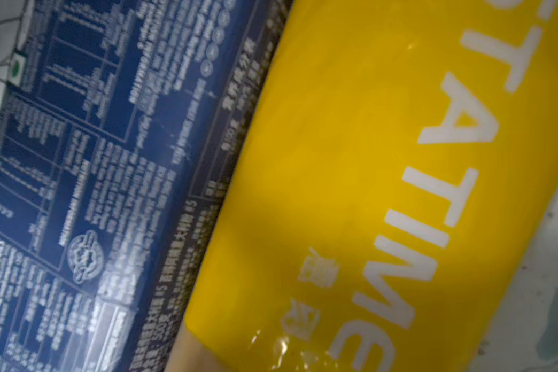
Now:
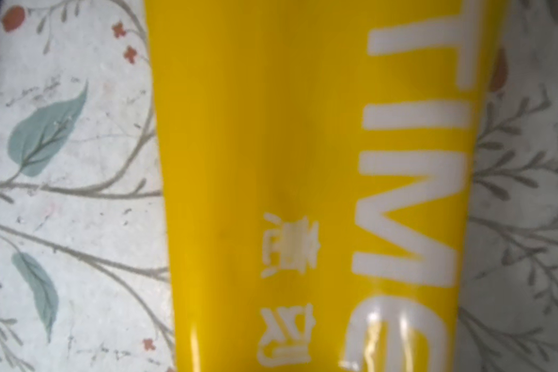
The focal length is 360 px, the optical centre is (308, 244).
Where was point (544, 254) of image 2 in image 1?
out of view
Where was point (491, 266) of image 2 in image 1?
out of view
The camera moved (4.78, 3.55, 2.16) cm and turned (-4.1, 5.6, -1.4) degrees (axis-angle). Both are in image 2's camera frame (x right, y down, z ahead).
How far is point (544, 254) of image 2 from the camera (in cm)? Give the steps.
Match in image 1: out of view, so can't triangulate
Estimated depth: about 8.8 cm
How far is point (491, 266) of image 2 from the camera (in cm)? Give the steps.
Match in image 1: out of view, so can't triangulate
Estimated depth: about 9.0 cm
